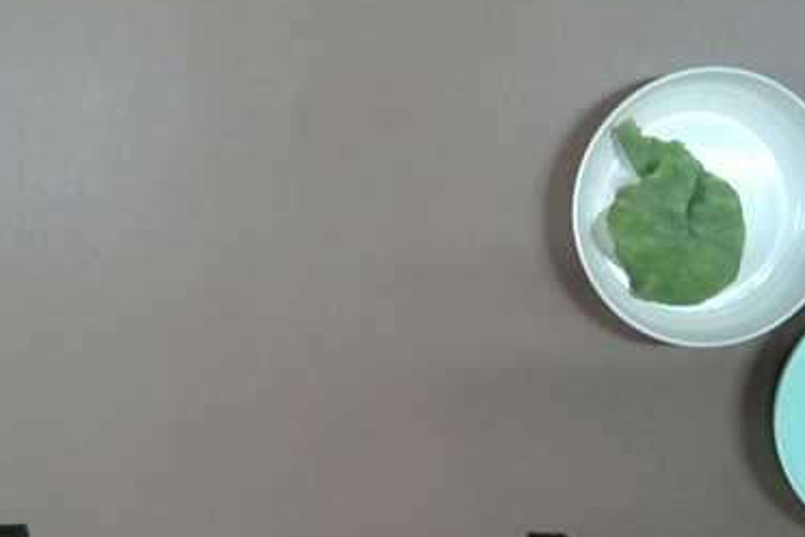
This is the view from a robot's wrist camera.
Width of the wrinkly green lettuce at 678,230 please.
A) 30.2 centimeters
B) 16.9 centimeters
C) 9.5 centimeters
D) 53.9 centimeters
C
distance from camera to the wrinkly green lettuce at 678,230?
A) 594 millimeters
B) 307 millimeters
A
